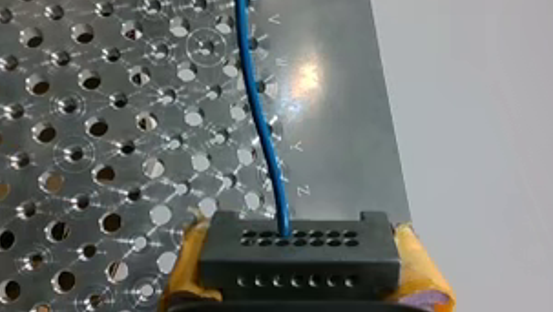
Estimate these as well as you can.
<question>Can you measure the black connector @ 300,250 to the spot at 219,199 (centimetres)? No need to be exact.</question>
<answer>13 cm or so.</answer>
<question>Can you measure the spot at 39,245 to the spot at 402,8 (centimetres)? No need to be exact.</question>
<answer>20 cm or so.</answer>
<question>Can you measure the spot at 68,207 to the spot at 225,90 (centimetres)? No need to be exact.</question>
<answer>8 cm or so.</answer>
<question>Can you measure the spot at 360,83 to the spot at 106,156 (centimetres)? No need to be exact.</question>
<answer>12 cm or so.</answer>
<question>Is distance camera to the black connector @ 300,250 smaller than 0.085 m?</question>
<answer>No.</answer>
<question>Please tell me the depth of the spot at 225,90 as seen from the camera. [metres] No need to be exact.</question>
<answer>Close to 0.24 m.</answer>
